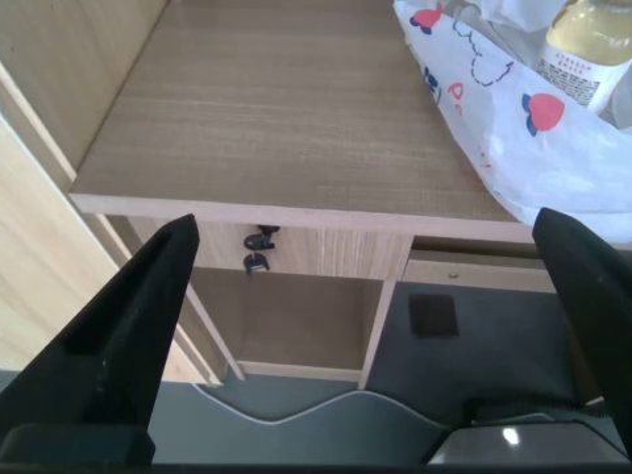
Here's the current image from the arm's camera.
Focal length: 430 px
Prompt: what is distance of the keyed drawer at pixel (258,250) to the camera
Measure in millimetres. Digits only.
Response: 452

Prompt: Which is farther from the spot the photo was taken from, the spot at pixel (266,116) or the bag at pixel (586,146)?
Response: spot at pixel (266,116)

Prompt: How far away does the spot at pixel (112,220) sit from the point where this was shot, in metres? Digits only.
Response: 0.460

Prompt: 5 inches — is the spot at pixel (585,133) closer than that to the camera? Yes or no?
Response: No

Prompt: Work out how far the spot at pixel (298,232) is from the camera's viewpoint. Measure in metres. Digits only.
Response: 0.431

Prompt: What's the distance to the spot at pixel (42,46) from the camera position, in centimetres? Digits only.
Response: 34.7

